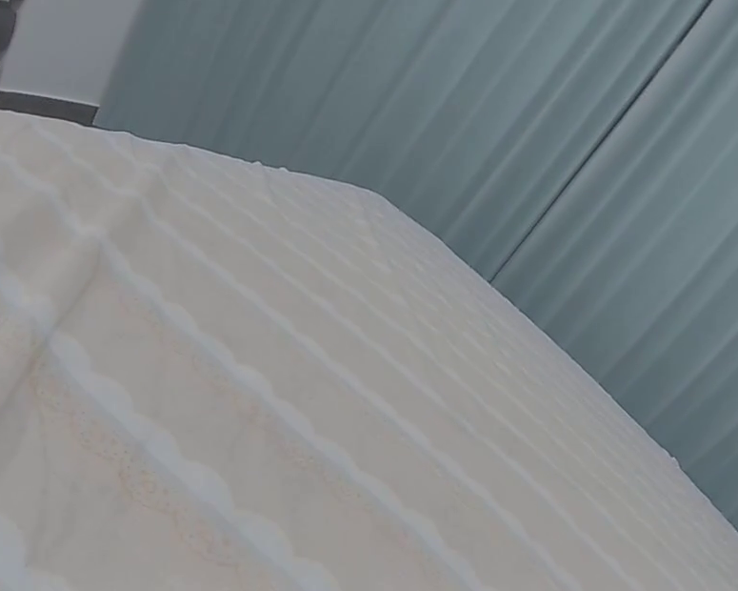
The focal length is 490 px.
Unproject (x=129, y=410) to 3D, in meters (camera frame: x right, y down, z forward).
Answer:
(-0.096, 0.043, 0.180)

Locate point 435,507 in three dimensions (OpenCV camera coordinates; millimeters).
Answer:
(38, 112, 250)

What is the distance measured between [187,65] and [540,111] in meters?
1.213

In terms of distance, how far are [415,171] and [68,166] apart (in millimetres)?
1188

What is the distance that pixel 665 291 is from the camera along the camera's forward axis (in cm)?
122.7

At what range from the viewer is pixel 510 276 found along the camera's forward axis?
1374 mm

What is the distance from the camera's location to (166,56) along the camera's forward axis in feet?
5.783

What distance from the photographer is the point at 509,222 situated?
1.369 meters

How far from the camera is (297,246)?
0.488 meters

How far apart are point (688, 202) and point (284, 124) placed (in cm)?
117.9

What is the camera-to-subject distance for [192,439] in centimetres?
18.7

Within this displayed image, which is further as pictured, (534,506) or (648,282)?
(648,282)

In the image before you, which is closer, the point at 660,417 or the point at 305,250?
the point at 305,250

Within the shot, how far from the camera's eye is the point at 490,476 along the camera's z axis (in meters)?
0.323

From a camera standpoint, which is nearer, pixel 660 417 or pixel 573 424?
pixel 573 424

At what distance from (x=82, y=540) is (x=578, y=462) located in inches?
18.98

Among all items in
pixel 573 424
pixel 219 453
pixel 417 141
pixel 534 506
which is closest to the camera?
pixel 219 453

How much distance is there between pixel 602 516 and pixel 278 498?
34.9 cm

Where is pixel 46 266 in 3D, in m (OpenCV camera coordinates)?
(-0.163, -0.023, 0.226)

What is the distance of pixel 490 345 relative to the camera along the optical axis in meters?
0.636

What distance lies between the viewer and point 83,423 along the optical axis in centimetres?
16.0

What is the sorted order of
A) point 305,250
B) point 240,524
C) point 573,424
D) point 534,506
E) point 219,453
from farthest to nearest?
point 573,424 → point 305,250 → point 534,506 → point 219,453 → point 240,524

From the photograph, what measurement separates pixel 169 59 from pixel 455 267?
144.5 cm
